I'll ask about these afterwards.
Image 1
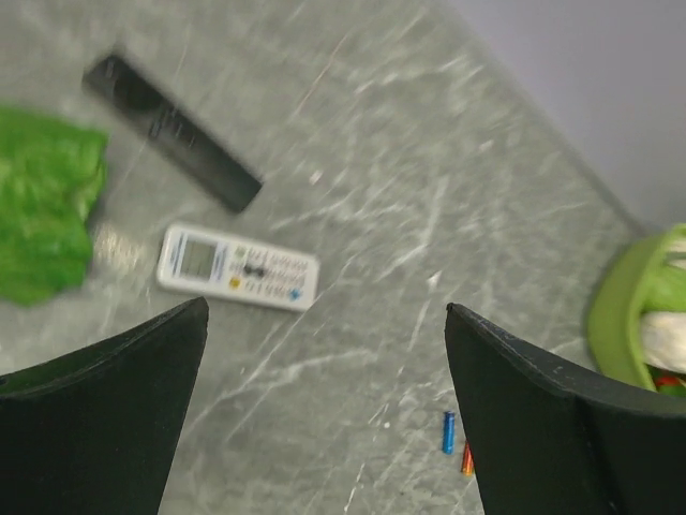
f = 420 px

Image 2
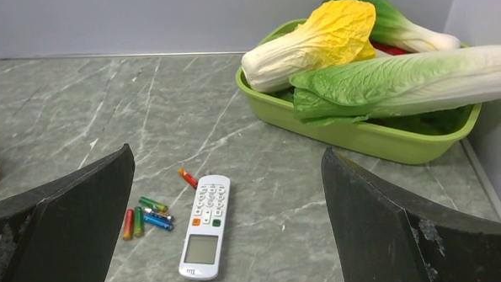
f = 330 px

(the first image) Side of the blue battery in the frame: right.
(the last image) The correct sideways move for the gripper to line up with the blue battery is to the left.
